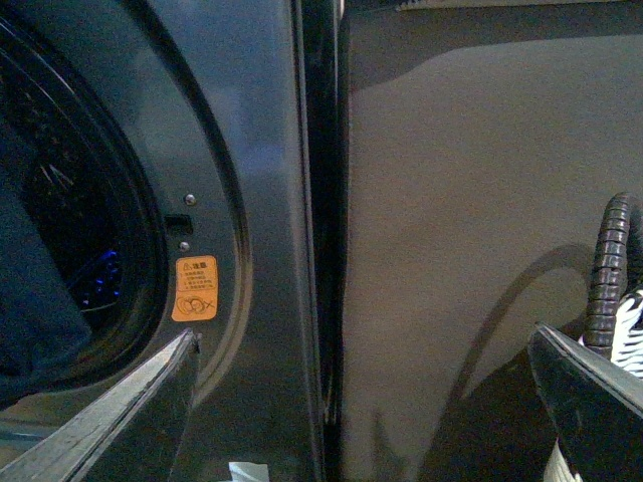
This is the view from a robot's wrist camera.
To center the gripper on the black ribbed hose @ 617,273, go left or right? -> Right
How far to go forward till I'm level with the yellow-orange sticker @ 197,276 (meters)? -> 0.171 m
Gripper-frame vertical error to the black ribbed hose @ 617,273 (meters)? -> Down: 0.024 m
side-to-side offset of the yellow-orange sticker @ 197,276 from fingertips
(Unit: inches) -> Left: 4.0 in
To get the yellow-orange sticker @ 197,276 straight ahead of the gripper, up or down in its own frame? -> Down
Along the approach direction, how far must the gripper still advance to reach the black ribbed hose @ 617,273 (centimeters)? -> 6.4 cm
